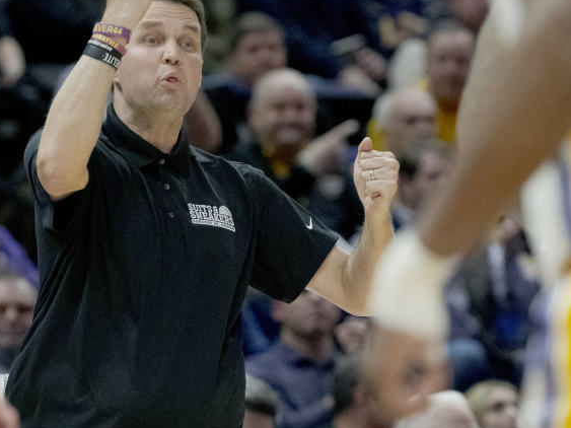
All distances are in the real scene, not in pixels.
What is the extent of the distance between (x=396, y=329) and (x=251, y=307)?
32.4ft

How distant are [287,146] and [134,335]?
26.9 ft

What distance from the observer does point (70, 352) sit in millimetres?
6818

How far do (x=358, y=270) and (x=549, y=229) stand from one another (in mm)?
3951

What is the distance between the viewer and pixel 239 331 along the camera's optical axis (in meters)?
7.34

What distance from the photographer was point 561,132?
3232 millimetres

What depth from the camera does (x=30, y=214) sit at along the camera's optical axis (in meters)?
14.5

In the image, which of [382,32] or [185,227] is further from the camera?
[382,32]

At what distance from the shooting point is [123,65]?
24.8 ft

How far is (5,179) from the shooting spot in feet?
49.5

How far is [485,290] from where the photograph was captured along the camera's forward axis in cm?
1372

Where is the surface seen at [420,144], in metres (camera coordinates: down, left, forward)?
(-0.36, -0.70, 14.21)

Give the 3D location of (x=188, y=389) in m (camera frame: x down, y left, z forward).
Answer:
(0.44, 0.24, 6.80)

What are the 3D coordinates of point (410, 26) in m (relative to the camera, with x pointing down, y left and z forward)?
(-1.32, -0.88, 19.21)

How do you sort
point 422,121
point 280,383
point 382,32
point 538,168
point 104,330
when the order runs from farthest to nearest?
point 382,32, point 422,121, point 280,383, point 104,330, point 538,168

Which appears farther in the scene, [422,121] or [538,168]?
[422,121]

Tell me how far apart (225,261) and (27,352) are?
60cm

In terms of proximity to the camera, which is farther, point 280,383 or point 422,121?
point 422,121

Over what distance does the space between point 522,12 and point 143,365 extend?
139 inches

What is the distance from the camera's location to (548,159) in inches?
129

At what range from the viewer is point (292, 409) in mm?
12255

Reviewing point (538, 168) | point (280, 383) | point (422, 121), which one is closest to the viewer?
point (538, 168)

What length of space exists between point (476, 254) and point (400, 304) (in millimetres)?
10099
